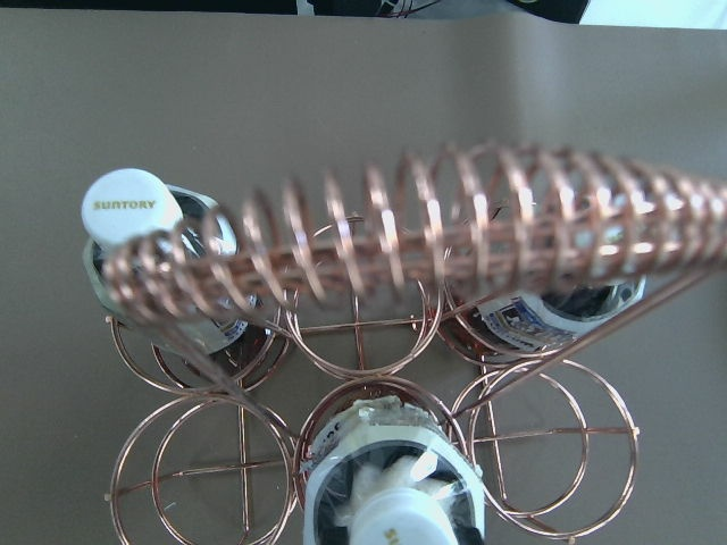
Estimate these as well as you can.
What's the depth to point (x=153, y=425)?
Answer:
36.8 cm
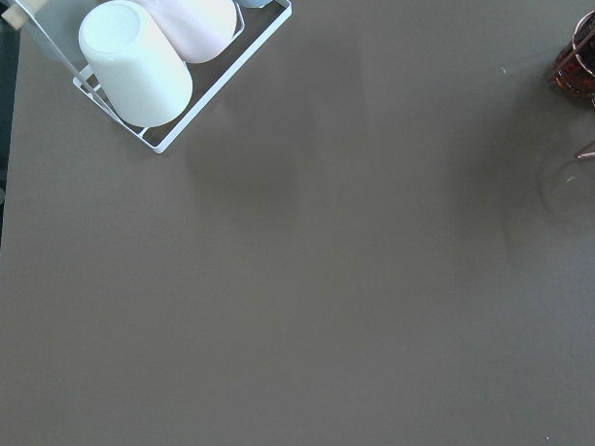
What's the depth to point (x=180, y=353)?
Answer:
43.2 cm
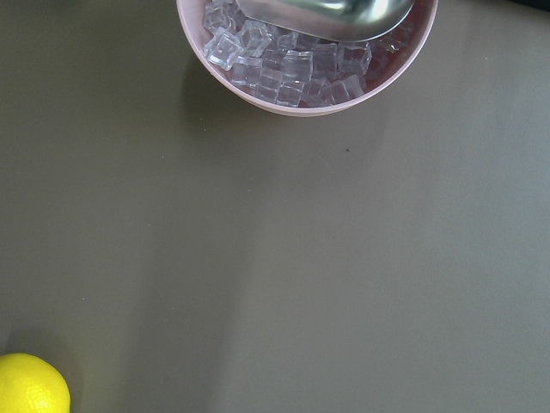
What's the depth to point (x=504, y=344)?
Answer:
36.9 cm
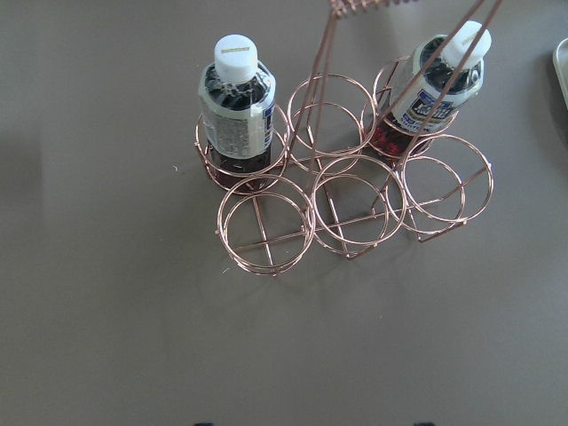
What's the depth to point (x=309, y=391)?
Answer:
44.3 cm
